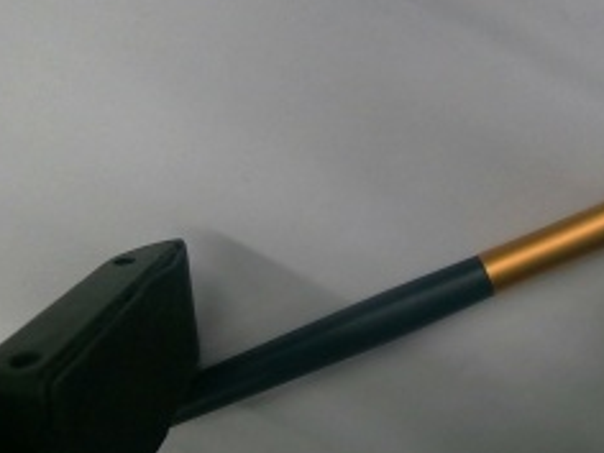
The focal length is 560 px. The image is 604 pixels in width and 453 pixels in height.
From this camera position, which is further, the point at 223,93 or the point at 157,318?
the point at 223,93

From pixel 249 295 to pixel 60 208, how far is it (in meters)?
0.038

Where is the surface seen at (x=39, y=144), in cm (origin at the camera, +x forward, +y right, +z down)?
(11.1, -4.7, -1.5)

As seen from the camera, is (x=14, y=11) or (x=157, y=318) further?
(x=14, y=11)

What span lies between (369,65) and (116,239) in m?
0.056

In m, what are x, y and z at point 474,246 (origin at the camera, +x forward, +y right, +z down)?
(0.096, 0.031, 0.004)

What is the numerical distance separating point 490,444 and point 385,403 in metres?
0.020

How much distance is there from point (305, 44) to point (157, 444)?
70 millimetres

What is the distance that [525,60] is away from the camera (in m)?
0.096

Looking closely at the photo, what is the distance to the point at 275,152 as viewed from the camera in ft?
0.339

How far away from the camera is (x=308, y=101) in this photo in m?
0.103

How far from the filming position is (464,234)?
97mm

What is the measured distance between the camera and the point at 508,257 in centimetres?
9.2

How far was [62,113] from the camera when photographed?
4.34 inches

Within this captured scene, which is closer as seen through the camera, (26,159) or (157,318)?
(157,318)

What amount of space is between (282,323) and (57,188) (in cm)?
4.8

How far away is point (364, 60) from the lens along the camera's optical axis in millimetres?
101

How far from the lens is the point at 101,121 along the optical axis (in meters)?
0.109

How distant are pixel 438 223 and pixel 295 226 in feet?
0.085

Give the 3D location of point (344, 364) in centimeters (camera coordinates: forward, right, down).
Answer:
(10.0, 0.8, 2.5)

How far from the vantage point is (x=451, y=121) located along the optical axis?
0.098 m
